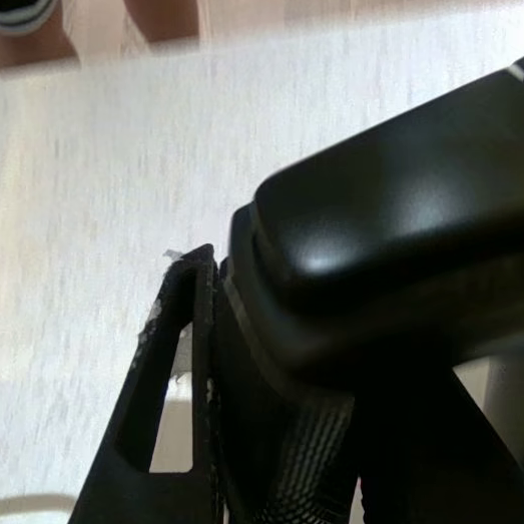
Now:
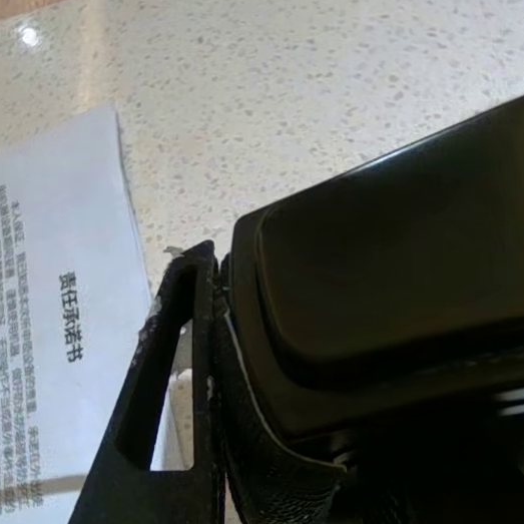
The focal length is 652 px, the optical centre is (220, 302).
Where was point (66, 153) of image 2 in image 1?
out of view
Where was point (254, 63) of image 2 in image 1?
[106, 179]
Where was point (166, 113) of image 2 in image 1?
[13, 220]
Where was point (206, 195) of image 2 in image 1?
[41, 313]
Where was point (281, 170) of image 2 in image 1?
[116, 295]
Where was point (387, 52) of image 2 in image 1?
[232, 185]
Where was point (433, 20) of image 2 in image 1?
[278, 158]
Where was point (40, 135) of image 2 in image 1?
out of view
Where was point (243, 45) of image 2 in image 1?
[98, 159]
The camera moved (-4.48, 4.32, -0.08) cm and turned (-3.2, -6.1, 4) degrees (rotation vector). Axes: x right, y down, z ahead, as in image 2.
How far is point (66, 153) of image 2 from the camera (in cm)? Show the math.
Match in image 1: out of view, so can't triangulate
Depth: about 34.5 cm
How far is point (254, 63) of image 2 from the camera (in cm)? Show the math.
Match in image 1: (106, 179)
Lens distortion: small
Corrected for the turn = (106, 179) rotated by (3.2, 6.1, -4) degrees = (166, 149)
Parallax in x = 166 - 254 = -88 px
Pixels from centre = 166 - 220 = -54 px
Depth = (focal length * move right - pixels from centre * move ahead) / parallax = (652 * (-4.48) - (-54) * (-0.08)) / (-88) = (-2920.96 - 4.32) / (-88) = -2925.28 / (-88) = 33.2 cm
